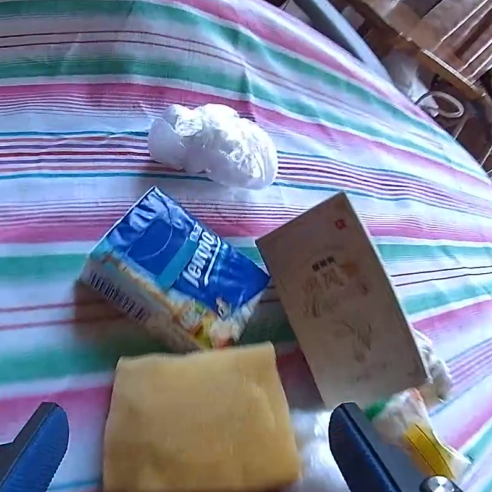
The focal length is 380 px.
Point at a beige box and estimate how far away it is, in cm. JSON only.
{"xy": [330, 279], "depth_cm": 16.7}
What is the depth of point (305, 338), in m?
0.17
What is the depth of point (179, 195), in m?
0.21
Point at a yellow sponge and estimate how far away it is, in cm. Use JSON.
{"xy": [193, 424], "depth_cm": 13.6}
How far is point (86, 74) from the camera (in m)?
0.20
